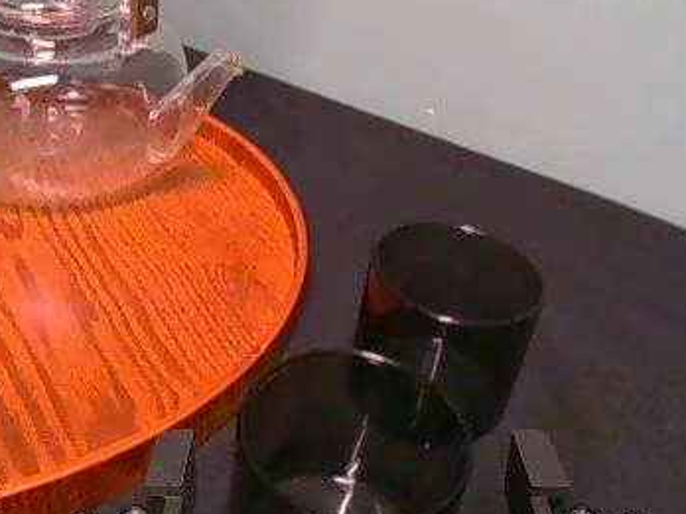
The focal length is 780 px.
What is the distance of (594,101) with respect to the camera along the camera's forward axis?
48.8 cm

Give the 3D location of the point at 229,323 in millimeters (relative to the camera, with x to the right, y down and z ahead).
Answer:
(-49, 29, 337)

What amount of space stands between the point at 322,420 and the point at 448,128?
1.071 feet

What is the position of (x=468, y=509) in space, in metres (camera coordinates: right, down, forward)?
(0.044, 0.088, 0.277)

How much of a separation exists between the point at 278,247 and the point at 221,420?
0.121 metres

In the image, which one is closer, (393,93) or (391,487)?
(391,487)

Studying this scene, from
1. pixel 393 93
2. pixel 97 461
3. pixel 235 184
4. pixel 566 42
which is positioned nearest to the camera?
pixel 97 461

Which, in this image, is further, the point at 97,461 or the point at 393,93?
the point at 393,93

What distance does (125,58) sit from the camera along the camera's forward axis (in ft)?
1.214

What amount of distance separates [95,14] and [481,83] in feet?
0.864

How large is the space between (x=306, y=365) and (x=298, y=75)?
0.379 m

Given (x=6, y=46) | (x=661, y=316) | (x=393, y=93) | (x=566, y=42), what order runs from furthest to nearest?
1. (x=393, y=93)
2. (x=566, y=42)
3. (x=661, y=316)
4. (x=6, y=46)

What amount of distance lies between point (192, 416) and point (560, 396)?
159mm

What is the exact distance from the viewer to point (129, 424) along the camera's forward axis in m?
0.282

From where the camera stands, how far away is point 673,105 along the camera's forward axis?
46.7 cm

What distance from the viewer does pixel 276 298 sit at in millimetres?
357

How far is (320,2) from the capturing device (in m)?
0.552

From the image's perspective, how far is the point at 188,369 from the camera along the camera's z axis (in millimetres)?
310

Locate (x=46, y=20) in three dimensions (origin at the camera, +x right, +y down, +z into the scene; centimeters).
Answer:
(-13.9, -11.1, 35.4)

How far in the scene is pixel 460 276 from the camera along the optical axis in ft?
1.092

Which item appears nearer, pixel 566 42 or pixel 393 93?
pixel 566 42

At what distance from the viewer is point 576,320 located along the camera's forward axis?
0.386m

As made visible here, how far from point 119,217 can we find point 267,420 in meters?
0.183
